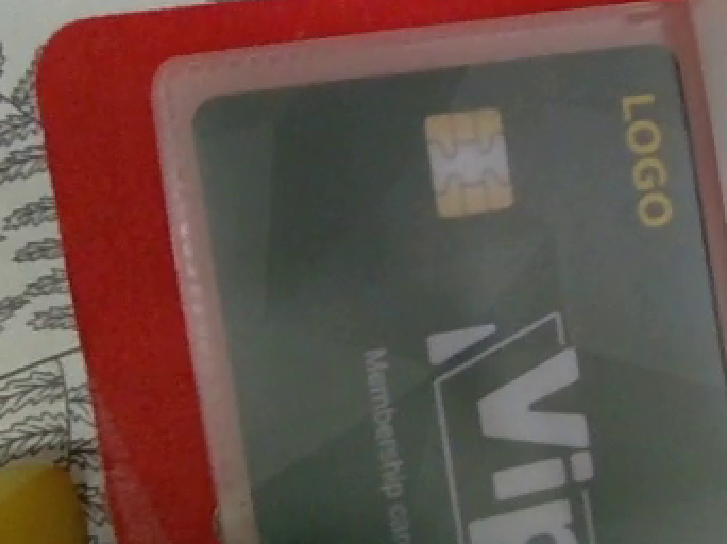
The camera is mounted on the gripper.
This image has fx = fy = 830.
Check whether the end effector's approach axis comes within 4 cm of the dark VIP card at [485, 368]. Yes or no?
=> yes
